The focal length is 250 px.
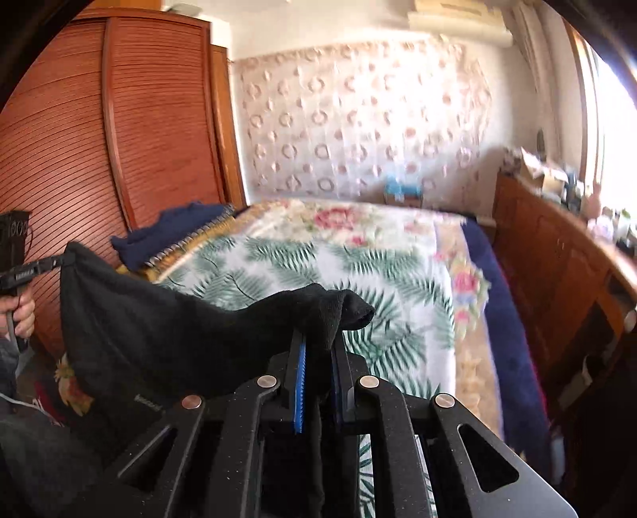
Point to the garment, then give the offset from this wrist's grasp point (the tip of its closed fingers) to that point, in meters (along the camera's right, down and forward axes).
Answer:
(158, 326), offset (-0.134, 0.010, 0.043)

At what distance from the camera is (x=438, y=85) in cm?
132.6

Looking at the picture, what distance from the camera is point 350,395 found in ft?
0.234

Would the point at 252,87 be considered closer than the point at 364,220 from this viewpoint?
No

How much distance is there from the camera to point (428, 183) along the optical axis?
1.807m

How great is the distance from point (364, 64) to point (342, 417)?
2.195 meters

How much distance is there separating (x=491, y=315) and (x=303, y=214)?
1.107 m

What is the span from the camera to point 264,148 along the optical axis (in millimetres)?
2098

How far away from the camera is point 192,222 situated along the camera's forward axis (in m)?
0.528

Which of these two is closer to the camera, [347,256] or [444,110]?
[347,256]

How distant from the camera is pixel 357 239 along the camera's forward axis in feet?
3.641

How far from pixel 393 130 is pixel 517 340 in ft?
5.797

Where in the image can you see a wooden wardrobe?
(99, 140)

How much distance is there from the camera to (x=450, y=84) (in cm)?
127.9

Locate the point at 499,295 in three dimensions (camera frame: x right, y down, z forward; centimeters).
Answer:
(64.3, 8.4, 70.1)

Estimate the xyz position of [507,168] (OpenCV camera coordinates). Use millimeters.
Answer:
(1475, -801, 1364)

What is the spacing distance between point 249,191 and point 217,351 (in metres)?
2.522

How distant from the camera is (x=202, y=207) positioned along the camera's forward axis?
1.856 feet
